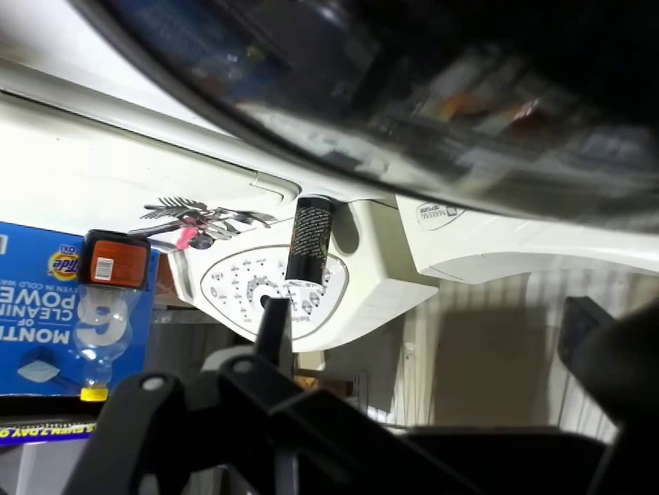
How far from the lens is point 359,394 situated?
1.027 m

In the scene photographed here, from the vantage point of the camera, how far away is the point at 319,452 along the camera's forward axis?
84mm

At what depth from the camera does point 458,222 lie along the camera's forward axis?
1.428ft

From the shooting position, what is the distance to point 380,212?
1.759 feet

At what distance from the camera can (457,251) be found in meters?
0.444

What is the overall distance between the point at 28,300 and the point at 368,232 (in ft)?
1.756

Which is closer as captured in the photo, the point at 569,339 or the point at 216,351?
the point at 569,339

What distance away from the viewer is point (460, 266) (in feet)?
1.553

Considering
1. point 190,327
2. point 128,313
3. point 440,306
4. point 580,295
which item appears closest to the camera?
point 580,295

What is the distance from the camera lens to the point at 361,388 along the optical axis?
1.024 meters

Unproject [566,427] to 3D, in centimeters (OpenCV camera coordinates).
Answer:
(32.4, 24.6, 68.4)

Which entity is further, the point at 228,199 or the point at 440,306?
the point at 440,306

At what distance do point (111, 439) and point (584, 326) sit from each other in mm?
126

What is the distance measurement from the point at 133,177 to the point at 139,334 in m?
0.426

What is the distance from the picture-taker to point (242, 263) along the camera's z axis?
0.715m

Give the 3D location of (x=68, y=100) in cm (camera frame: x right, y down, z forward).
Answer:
(-18.2, -10.2, 35.3)

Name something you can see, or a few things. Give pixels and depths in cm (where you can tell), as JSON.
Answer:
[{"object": "pot", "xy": [304, 89]}, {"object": "black can", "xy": [310, 240], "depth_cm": 51.7}]

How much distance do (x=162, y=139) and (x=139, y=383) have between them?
33.9 centimetres
